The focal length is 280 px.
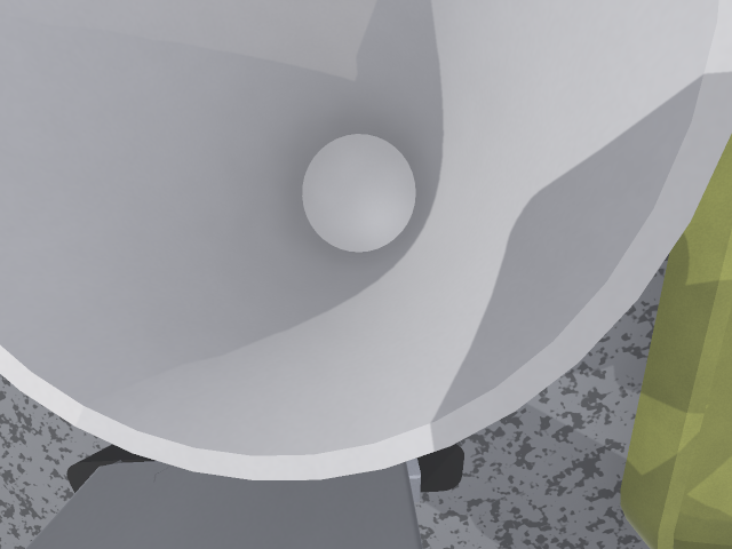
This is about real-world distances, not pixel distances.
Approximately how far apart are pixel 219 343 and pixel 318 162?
0.318ft

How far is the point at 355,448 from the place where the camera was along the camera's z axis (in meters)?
0.028

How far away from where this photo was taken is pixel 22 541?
0.600 feet

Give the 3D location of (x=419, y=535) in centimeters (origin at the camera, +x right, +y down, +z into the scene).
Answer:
(1.0, 5.0, 5.3)

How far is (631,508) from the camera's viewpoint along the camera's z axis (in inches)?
5.26

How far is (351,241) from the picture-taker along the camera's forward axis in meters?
0.126

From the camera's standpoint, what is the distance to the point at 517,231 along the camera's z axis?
1.52 inches

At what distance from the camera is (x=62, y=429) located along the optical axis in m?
0.164

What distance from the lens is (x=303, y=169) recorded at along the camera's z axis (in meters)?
0.120

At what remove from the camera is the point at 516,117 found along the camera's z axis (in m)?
0.044

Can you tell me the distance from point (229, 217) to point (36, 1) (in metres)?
0.045

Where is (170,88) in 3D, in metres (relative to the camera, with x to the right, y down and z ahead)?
(-0.039, -0.038, 0.056)

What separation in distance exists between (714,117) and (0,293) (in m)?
0.070
